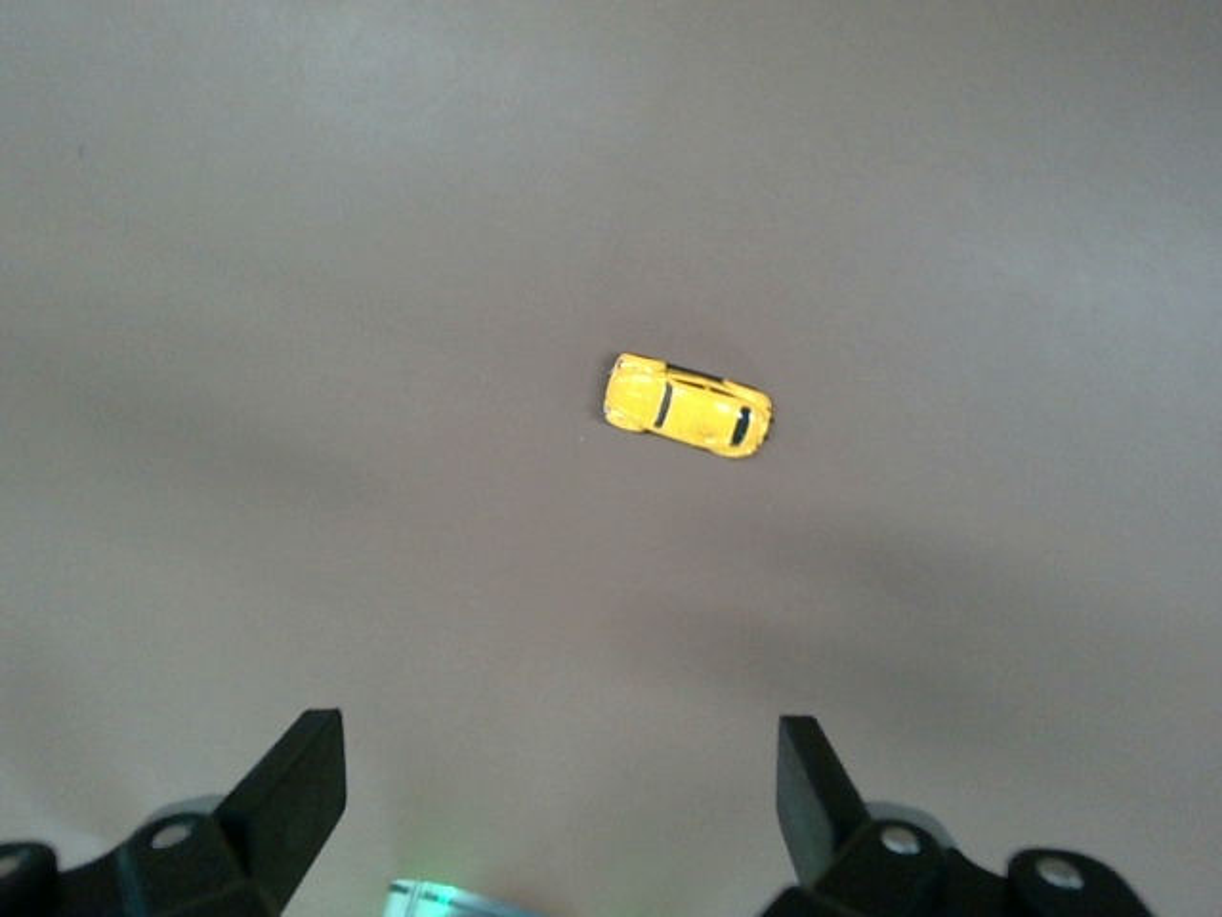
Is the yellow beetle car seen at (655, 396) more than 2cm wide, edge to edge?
yes
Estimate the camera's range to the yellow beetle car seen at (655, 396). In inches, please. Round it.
18in
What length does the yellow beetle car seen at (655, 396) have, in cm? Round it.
10cm
